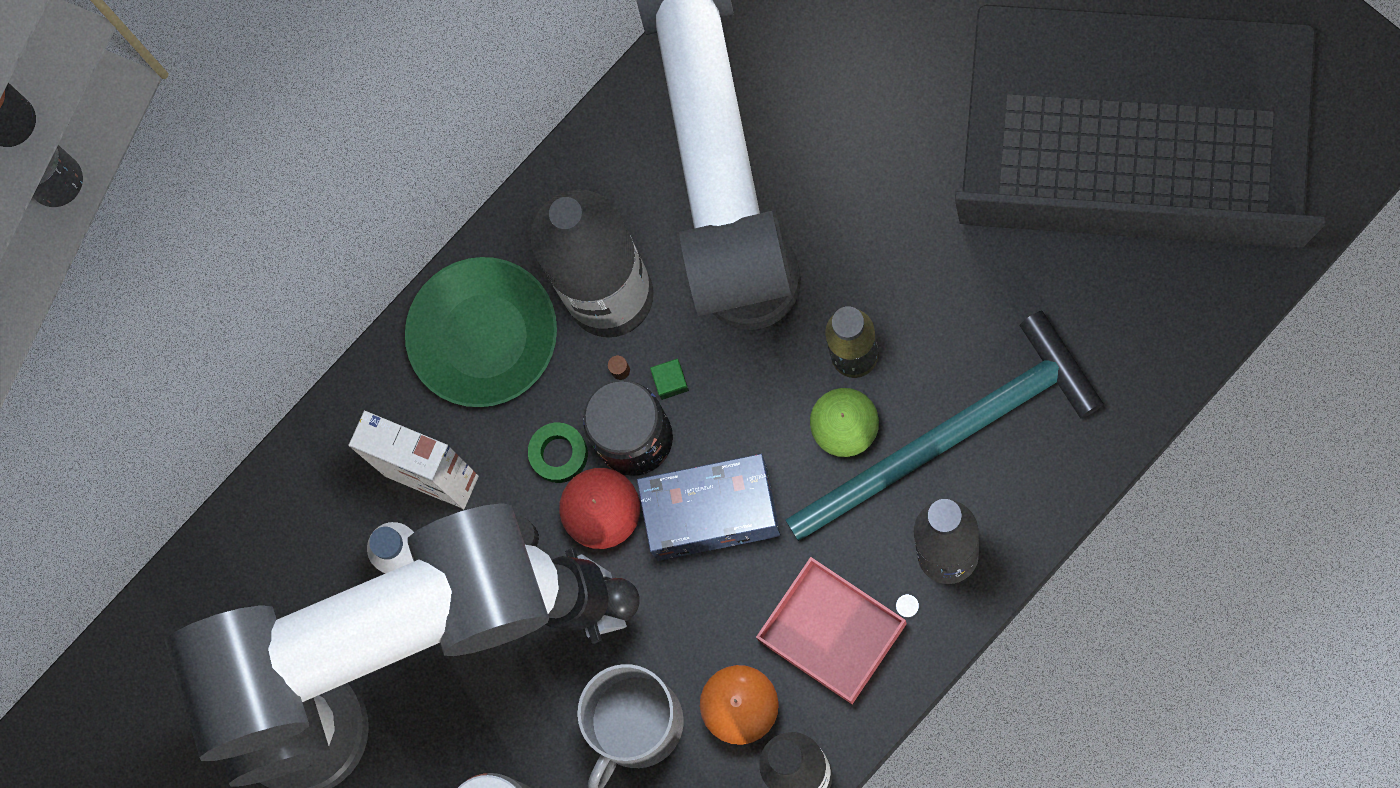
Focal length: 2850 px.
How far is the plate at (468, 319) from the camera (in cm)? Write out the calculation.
Physical size: about 15.1 cm
Edges: (429, 280), (532, 383)
Apparent size = sqrt((532 - 429)^2 + (383 - 280)^2) = 146 px
Distance from the camera = focal length * physical size / apparent size = 2850 * 15.1 / 146 = 294.8 cm
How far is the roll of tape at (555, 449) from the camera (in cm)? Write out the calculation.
Physical size: about 5.8 cm
Edges: (540, 429), (575, 475)
Apparent size = sqrt((575 - 540)^2 + (475 - 429)^2) = 58 px
Distance from the camera = focal length * physical size / apparent size = 2850 * 5.8 / 58 = 285.0 cm
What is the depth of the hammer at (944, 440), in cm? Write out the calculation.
Physical size: about 32.2 cm
Edges: (796, 538), (1072, 357)
Apparent size = sqrt((1072 - 796)^2 + (538 - 357)^2) = 330 px
Distance from the camera = focal length * physical size / apparent size = 2850 * 32.2 / 330 = 278.1 cm
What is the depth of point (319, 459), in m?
2.856
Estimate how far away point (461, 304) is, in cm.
287.0
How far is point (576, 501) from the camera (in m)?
2.750
